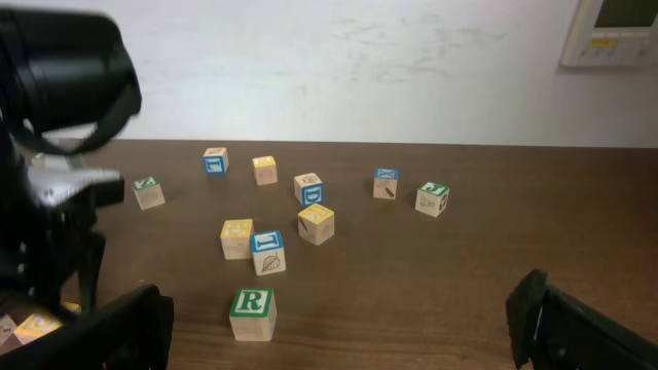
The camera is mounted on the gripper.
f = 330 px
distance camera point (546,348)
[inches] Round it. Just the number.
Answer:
3
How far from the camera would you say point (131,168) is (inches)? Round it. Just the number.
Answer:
21
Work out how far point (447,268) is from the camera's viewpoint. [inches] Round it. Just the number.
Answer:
13
